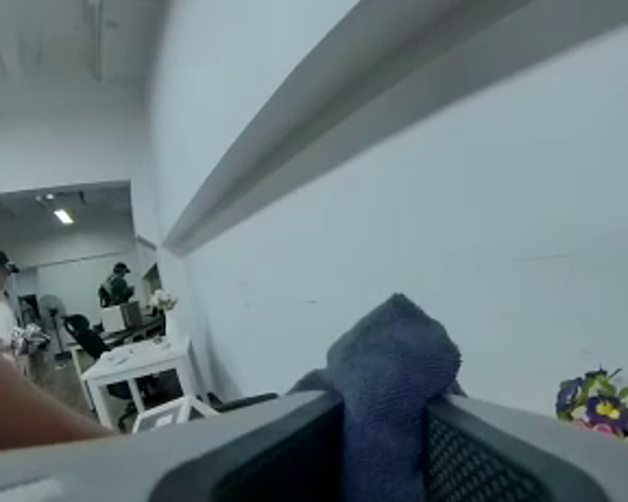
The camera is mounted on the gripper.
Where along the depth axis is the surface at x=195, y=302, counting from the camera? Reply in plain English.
The camera sees the surface at x=195, y=302 at a depth of 274.0 centimetres.

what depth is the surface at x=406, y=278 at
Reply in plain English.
The z-distance from the camera to the surface at x=406, y=278 is 64.3 centimetres.

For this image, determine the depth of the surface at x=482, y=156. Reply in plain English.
Looking through the camera, the surface at x=482, y=156 is about 44.7 centimetres away.

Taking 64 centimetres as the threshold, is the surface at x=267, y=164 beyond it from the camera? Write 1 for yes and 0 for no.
1

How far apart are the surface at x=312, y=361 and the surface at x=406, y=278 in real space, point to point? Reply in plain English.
Taking depth into account, the surface at x=312, y=361 and the surface at x=406, y=278 are 57.8 centimetres apart.

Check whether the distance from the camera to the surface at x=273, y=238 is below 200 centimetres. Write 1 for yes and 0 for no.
1

